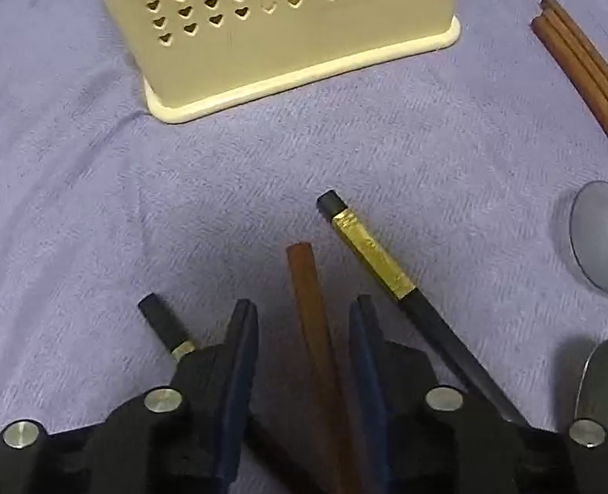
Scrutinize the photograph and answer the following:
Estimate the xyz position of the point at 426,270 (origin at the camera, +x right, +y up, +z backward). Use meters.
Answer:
(0.036, -0.008, -0.138)

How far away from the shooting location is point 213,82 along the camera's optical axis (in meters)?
0.160

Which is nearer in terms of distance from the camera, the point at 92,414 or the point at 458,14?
the point at 92,414

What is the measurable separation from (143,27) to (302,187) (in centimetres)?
7.2

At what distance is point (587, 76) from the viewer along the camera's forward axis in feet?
0.522

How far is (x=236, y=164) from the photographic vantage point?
15.8 cm

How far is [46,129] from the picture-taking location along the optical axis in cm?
17.1

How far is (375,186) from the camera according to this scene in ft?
0.494

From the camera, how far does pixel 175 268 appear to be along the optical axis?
5.63 inches

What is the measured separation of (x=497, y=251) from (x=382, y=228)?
0.037 m

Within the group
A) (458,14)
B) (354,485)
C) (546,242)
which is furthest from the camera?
(458,14)

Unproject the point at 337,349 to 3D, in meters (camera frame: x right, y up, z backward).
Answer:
(0.009, -0.029, -0.131)

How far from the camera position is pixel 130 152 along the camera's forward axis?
163 mm

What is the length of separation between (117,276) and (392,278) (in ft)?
0.278

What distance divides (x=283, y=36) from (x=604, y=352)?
5.53 inches

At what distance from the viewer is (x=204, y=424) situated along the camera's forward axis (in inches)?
3.02

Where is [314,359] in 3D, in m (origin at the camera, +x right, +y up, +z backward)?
(0.003, -0.030, -0.122)

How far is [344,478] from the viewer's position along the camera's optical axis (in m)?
0.112

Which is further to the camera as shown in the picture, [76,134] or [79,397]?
[76,134]

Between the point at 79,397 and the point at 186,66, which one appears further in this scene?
the point at 186,66

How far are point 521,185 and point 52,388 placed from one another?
16.5 cm

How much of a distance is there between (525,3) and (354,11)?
0.101m

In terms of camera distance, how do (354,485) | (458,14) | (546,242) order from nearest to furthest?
1. (354,485)
2. (546,242)
3. (458,14)
